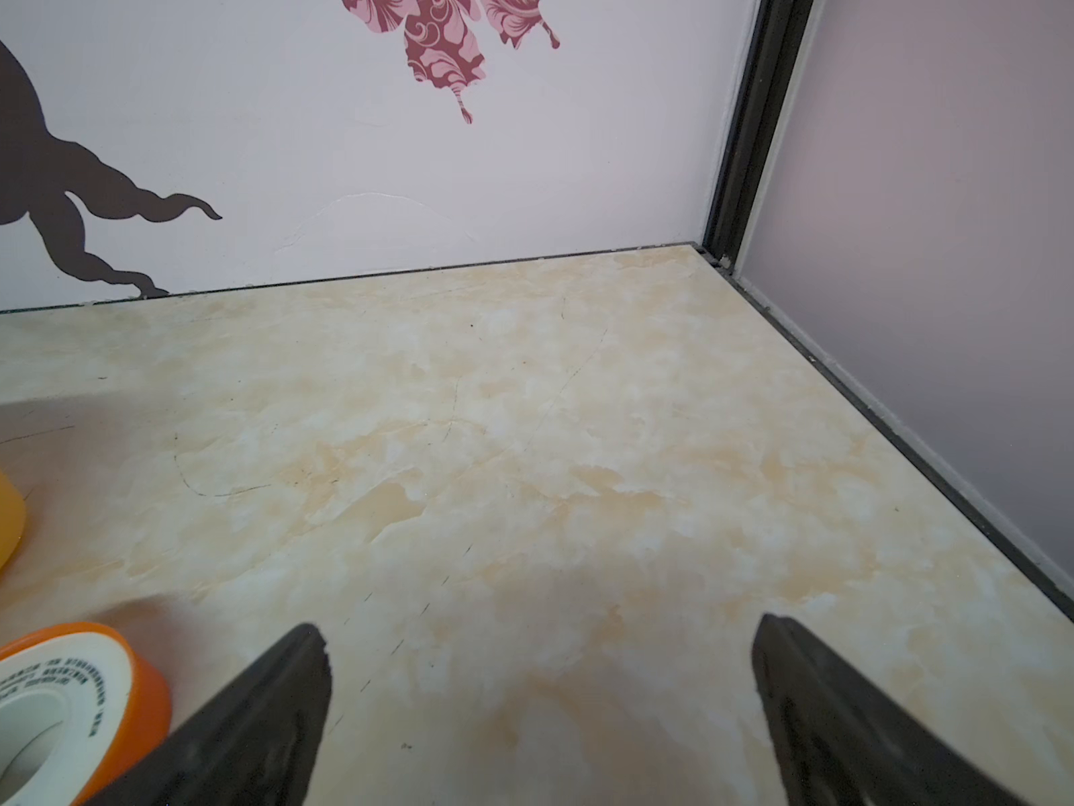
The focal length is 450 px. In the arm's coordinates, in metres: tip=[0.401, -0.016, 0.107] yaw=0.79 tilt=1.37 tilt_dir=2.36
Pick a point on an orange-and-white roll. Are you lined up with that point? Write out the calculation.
Orange-and-white roll: at (56, 712)
Spot straight below the gripper: (549, 786)
Offset right in the image ≈ -0.172 m
Offset up in the image ≈ 0.014 m
Image right, in the arm's axes = (cos(yaw), sin(yaw)) = (cos(0.79), sin(0.79)) = (0.704, 0.710)
Image up, in the arm's axes = (-sin(yaw), cos(yaw)) = (-0.710, 0.704)
Move = offset right · image right + offset up · image up = -0.172 · (0.704, 0.710) + 0.014 · (-0.710, 0.704) = (-0.131, -0.112) m
New position = tip + move = (0.401, -0.016) + (-0.131, -0.112) = (0.270, -0.128) m
Length of the move = √((-0.131)² + (-0.112)²) = 0.172 m
Lined up (within 0.02 m)? 0.172 ≥ 0.02, so no
